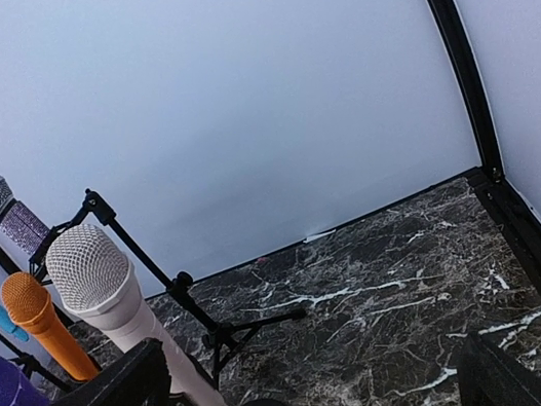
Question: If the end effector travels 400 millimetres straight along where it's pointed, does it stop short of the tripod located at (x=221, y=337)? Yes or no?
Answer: No.

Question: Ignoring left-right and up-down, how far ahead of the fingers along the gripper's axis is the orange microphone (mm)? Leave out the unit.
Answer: 103

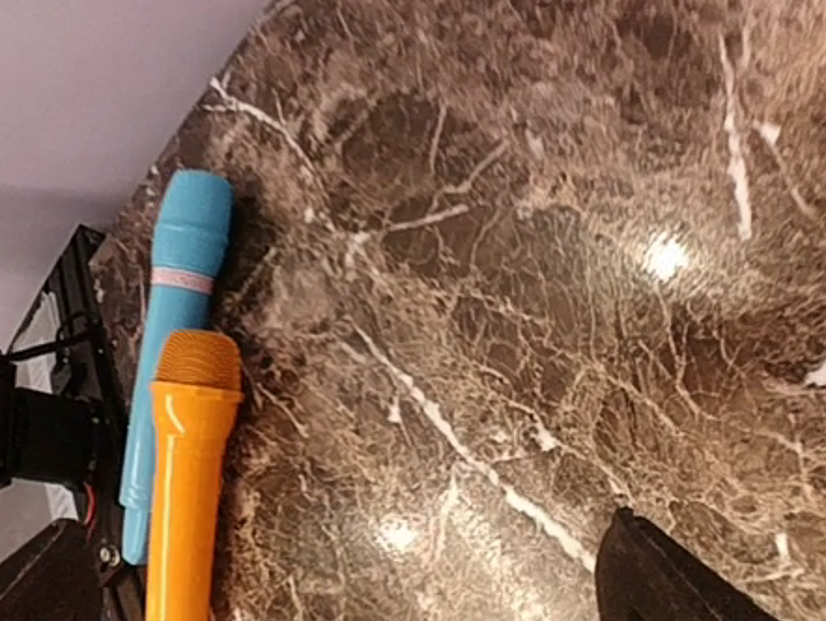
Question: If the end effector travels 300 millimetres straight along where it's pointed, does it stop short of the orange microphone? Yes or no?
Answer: No.

